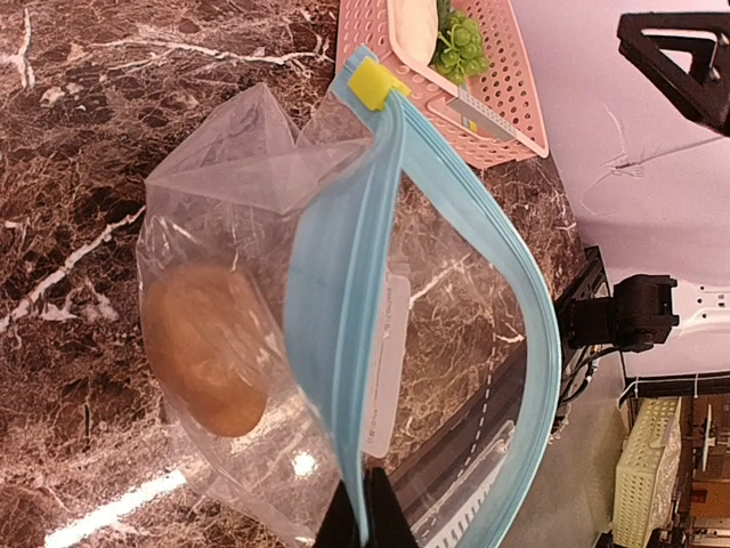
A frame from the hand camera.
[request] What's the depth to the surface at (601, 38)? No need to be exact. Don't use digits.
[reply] Four hundred fifty-nine millimetres
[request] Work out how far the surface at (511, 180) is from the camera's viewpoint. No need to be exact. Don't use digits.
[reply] Four hundred forty-four millimetres
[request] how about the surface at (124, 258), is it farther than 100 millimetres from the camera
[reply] Yes
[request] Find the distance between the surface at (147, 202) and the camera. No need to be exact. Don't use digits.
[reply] Two hundred two millimetres
